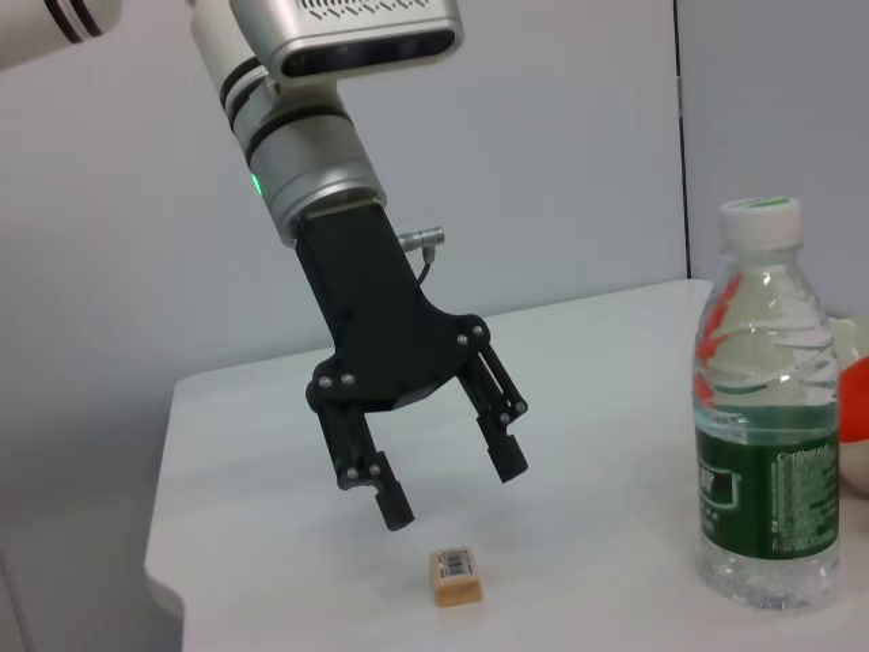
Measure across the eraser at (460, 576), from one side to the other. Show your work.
Actual span ≈ 2.3 cm
Edge pixels: (431, 580), (476, 574)
Span in the image = √((476 - 431)² + (580 - 574)²) = 45 px
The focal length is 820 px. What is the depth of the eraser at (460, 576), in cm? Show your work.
Depth = focal length × actual span / span in the image = 820 × 2.3 / 45 = 41.9 cm
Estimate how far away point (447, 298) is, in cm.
92.2
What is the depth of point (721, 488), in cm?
37.0
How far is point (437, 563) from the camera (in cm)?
42.2
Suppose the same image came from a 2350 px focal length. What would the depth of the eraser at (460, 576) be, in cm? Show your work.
Depth = focal length × actual span / span in the image = 2350 × 2.3 / 45 = 120.1 cm
